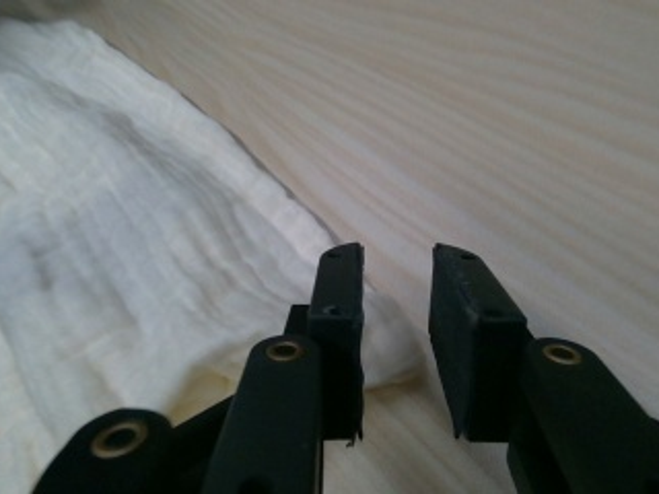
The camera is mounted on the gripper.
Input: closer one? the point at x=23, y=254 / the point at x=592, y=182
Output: The point at x=592, y=182
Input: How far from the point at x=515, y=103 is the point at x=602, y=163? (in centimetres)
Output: About 4.0 cm
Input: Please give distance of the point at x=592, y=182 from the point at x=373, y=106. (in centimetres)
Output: About 8.7 cm
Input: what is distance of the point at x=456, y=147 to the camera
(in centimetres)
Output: About 16.5 cm
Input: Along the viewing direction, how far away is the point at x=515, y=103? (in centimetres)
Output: About 17.0 cm
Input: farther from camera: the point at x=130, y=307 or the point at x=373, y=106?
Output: The point at x=373, y=106
